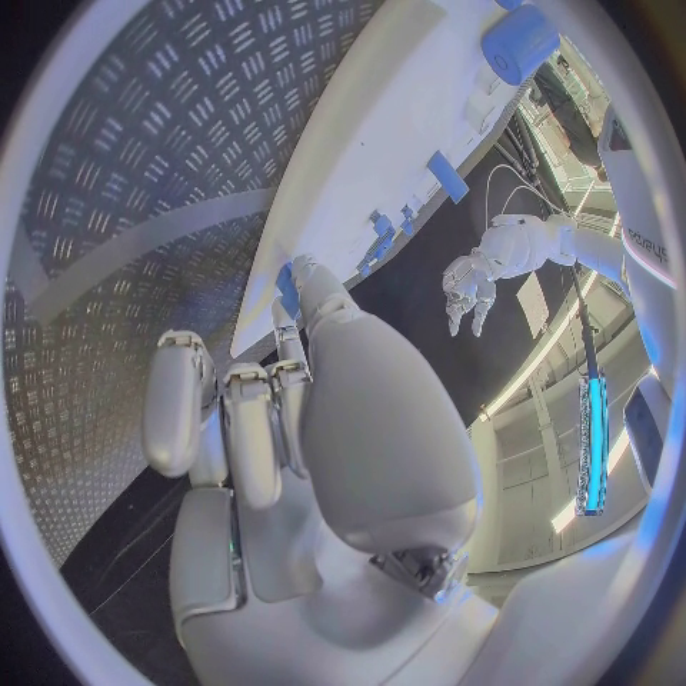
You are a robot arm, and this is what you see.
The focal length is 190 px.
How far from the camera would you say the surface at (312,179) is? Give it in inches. 2.7 in
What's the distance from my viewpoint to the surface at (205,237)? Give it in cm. 6.2 cm
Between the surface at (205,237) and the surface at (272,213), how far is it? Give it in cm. 3.3 cm
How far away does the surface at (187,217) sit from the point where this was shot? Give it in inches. 2.0 in
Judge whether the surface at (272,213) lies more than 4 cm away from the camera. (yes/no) Yes
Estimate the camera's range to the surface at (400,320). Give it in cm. 107.9 cm
